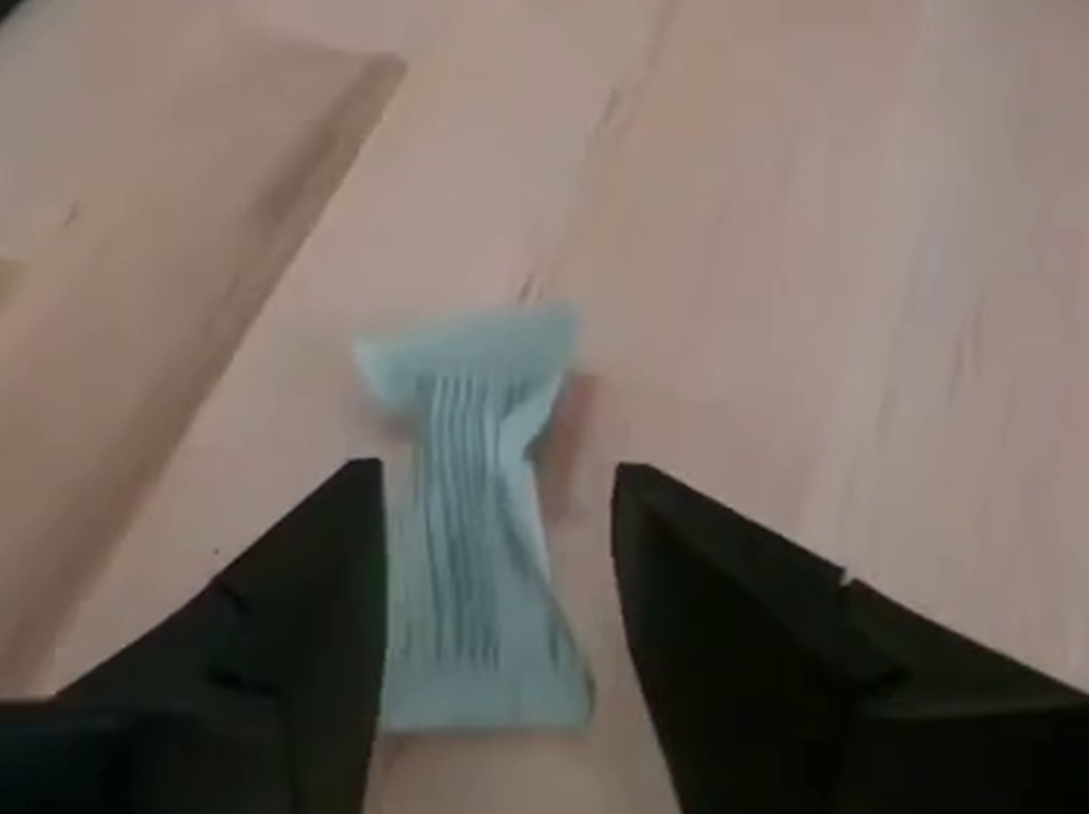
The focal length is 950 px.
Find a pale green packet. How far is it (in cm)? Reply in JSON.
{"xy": [486, 669], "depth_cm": 12.7}
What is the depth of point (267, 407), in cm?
16.1
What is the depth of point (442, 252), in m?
0.176
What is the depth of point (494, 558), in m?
0.133
